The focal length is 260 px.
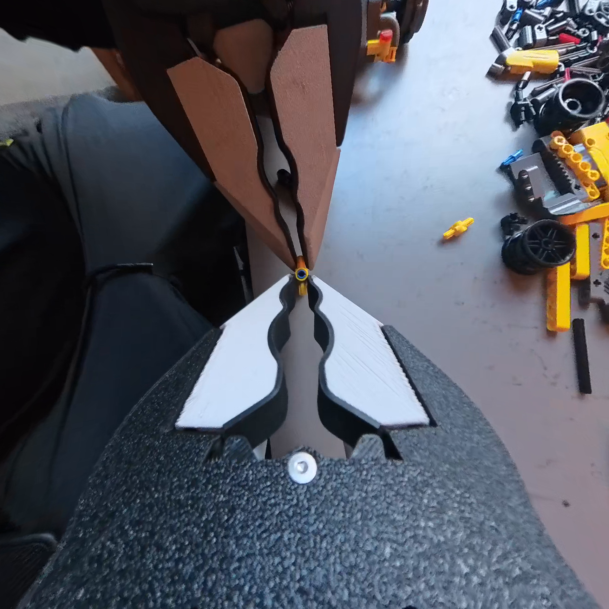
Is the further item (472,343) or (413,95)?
(413,95)

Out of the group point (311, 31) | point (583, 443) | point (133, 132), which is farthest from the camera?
point (133, 132)

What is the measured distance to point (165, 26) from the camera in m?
0.09

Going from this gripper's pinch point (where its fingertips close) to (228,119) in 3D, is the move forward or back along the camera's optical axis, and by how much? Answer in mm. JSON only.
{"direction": "back", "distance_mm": 46}

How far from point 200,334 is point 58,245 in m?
0.16

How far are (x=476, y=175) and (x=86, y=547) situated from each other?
257 mm

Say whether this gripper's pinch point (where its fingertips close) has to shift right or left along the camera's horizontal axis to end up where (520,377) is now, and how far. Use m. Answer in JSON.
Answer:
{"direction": "right", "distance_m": 0.139}

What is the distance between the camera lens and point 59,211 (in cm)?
27.2

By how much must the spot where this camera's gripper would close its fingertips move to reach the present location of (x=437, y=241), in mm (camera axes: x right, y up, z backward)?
(94, 30, -27)

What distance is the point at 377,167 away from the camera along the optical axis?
0.19 metres

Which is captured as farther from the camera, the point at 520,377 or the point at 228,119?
the point at 520,377

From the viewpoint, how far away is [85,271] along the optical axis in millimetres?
273

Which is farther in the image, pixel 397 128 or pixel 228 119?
pixel 397 128

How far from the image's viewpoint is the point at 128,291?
28.2 cm

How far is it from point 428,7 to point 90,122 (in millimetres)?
373

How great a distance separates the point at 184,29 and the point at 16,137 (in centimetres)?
39.4

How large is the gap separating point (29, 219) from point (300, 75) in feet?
0.93

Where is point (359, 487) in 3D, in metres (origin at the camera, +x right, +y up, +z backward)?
(0.010, -0.035, -0.049)

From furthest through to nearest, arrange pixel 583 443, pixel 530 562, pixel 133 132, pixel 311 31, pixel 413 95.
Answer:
pixel 133 132 → pixel 413 95 → pixel 583 443 → pixel 311 31 → pixel 530 562

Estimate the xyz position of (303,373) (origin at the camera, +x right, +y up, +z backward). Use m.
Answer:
(-0.001, -0.045, -0.168)

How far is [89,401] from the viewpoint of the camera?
0.818 ft

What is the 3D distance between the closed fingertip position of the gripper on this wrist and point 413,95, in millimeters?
178

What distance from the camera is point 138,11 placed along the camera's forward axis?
89 millimetres

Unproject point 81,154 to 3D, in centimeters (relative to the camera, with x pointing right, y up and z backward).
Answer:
(-25.9, 17.4, -29.7)

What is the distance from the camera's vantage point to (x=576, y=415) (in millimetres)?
160

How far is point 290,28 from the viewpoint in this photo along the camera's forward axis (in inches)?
3.94

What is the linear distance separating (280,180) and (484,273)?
15.6 cm
